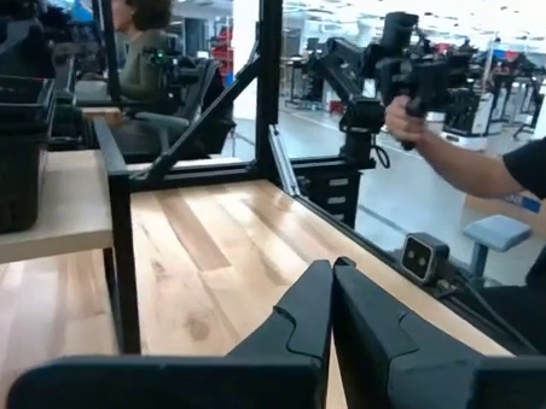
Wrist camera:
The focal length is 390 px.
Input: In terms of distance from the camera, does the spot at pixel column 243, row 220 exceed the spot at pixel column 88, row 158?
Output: yes
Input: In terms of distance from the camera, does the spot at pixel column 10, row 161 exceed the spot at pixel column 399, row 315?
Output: yes
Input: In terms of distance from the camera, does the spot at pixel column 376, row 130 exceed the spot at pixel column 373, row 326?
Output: yes
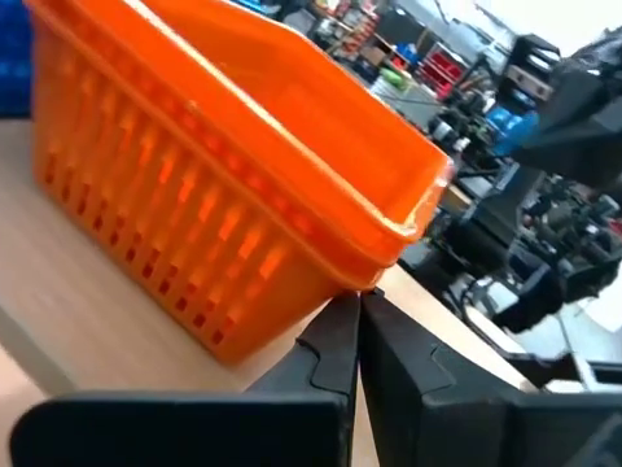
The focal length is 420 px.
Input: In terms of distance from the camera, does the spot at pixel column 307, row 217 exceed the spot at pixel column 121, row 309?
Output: no
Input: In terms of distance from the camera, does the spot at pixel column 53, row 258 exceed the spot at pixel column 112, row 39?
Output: yes
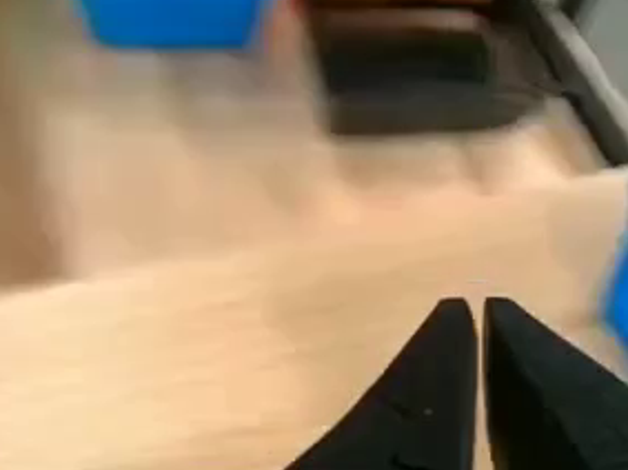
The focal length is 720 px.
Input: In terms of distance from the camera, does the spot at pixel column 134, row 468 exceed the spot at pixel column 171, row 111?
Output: no
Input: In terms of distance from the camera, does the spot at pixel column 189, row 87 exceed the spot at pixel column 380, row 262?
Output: yes
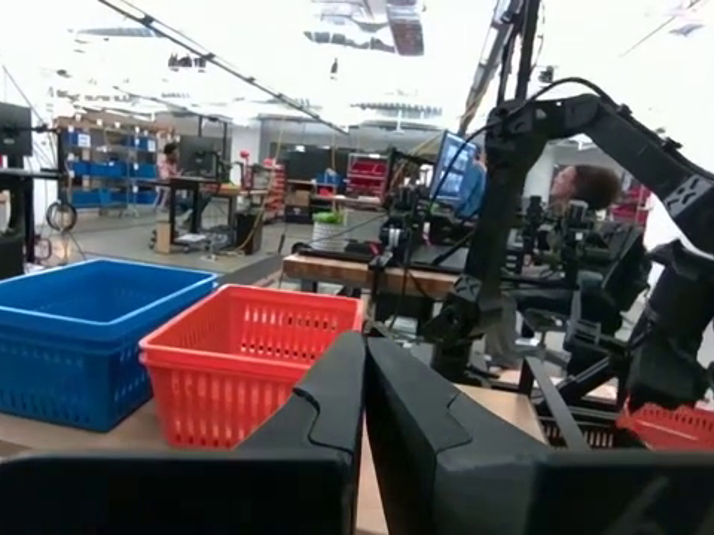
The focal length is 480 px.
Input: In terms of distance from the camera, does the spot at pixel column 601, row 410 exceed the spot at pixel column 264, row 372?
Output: yes
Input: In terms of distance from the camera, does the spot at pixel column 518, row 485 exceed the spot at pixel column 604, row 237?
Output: no
